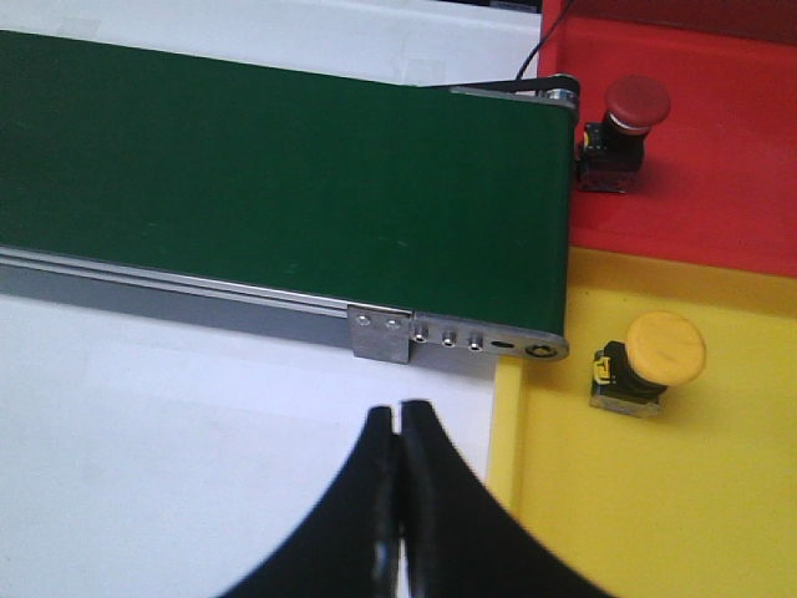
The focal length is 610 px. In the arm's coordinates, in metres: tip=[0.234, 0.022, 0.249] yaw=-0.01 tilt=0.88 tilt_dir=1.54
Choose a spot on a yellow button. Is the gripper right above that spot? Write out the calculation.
Yellow button: at (665, 348)
Where the gripper would land: (404, 570)
Error right in the image ≈ 0.127 m
Error up in the image ≈ 0.089 m
Image right, in the arm's axes = (cos(yaw), sin(yaw)) = (cos(-0.01), sin(-0.01)) = (1.000, -0.010)
Image up, in the arm's axes = (-sin(yaw), cos(yaw)) = (0.010, 1.000)
Move = error right · image right + error up · image up = 0.127 · (1.000, -0.010) + 0.089 · (0.010, 1.000) = (0.128, 0.088) m
Target = tip + move = (0.234, 0.022) + (0.128, 0.088) = (0.362, 0.110) m
Length of the move = √(0.128² + 0.088²) = 0.155 m
Lined up (within 0.02 m)? 0.155 ≥ 0.02, so no
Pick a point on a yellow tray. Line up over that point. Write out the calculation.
Yellow tray: at (674, 503)
Where the gripper would land: (404, 570)
Error right in the image ≈ 0.147 m
Error up in the image ≈ 0.031 m
Image right, in the arm's axes = (cos(yaw), sin(yaw)) = (cos(-0.01), sin(-0.01)) = (1.000, -0.010)
Image up, in the arm's axes = (-sin(yaw), cos(yaw)) = (0.010, 1.000)
Move = error right · image right + error up · image up = 0.147 · (1.000, -0.010) + 0.031 · (0.010, 1.000) = (0.147, 0.030) m
Target = tip + move = (0.234, 0.022) + (0.147, 0.030) = (0.381, 0.052) m
Length of the move = √(0.147² + 0.030²) = 0.150 m
Already lined up (within 0.02 m)? 0.150 ≥ 0.02, so no
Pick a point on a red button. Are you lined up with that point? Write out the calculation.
Red button: at (638, 100)
Where the gripper would land: (404, 570)
Error right in the image ≈ 0.143 m
Error up in the image ≈ 0.242 m
Image right, in the arm's axes = (cos(yaw), sin(yaw)) = (cos(-0.01), sin(-0.01)) = (1.000, -0.010)
Image up, in the arm's axes = (-sin(yaw), cos(yaw)) = (0.010, 1.000)
Move = error right · image right + error up · image up = 0.143 · (1.000, -0.010) + 0.242 · (0.010, 1.000) = (0.145, 0.241) m
Target = tip + move = (0.234, 0.022) + (0.145, 0.241) = (0.379, 0.263) m
Length of the move = √(0.145² + 0.241²) = 0.281 m
Lined up (within 0.02 m)? 0.281 ≥ 0.02, so no
